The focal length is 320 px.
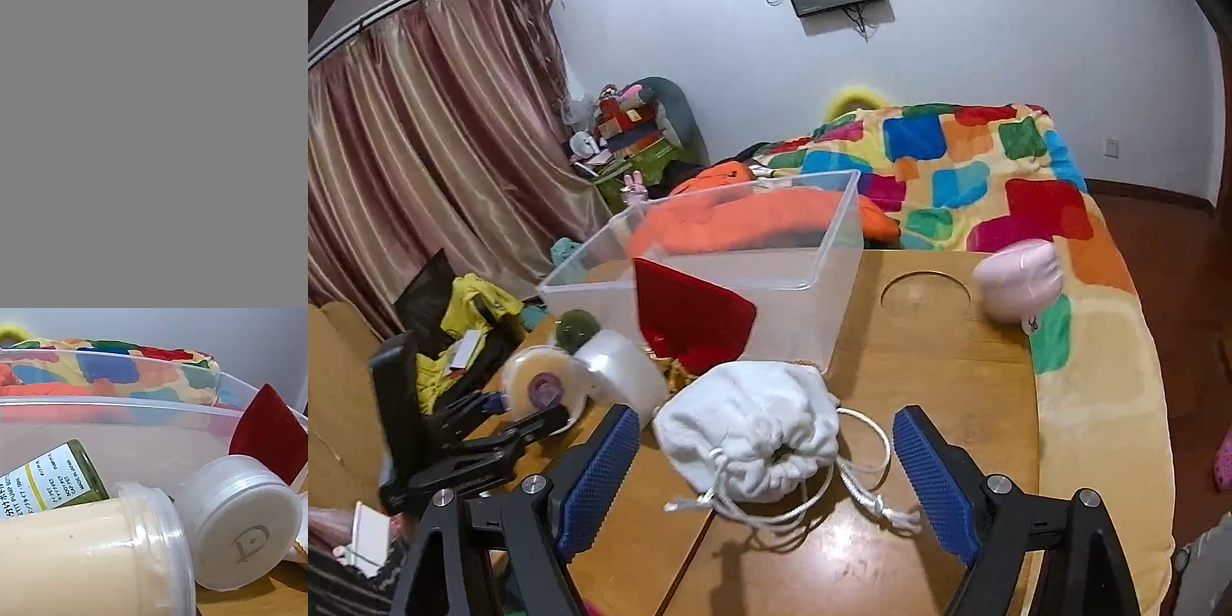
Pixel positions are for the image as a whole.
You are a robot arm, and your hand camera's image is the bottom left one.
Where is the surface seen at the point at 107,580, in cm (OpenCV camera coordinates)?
(-1.1, 2.9, 7.3)

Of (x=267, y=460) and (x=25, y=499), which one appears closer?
(x=25, y=499)

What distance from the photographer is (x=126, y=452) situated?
172 millimetres

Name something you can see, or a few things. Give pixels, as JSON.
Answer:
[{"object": "clear plastic bin", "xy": [81, 423]}]

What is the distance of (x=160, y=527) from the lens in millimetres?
81

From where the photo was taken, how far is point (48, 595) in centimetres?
7.0

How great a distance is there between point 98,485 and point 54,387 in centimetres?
18.8

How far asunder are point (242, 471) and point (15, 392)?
22.2 centimetres

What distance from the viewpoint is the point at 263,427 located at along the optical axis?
0.183 metres

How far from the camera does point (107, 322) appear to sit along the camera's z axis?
5.358ft

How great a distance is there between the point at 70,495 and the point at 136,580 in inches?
2.32

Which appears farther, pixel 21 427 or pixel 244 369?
pixel 244 369

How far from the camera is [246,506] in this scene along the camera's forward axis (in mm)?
130

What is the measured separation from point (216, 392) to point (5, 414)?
277 millimetres

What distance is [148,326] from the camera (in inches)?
68.04

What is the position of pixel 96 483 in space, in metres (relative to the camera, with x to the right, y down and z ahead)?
(-0.023, 0.009, 0.126)

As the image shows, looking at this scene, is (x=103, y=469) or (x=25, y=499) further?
(x=103, y=469)

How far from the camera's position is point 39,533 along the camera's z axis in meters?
0.080
